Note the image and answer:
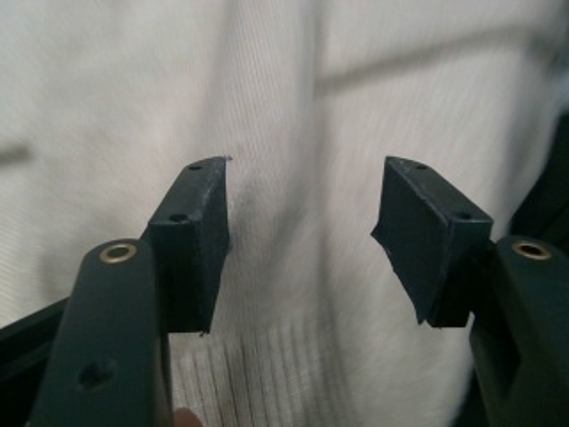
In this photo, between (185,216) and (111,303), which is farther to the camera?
(185,216)

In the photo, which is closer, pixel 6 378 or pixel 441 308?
pixel 6 378

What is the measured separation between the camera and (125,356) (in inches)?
2.10

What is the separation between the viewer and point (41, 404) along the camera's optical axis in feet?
0.152

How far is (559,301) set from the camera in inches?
2.51

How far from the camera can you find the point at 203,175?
0.104 metres

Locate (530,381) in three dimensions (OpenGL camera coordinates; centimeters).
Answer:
(3.7, -2.5, -5.8)

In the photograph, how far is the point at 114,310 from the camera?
0.062 metres

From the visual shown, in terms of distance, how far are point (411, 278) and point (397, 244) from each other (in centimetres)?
1.2

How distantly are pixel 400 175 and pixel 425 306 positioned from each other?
1.38 inches

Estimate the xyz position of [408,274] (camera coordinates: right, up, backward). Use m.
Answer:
(0.032, -0.016, -0.101)

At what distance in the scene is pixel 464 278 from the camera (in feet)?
0.277

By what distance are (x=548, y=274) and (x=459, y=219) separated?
0.061 feet

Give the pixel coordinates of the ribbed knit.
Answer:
(264, 374)

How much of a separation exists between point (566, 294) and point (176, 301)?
76mm

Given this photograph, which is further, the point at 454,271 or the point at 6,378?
the point at 454,271

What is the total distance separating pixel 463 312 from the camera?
0.088 metres

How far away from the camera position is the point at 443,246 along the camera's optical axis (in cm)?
8.3
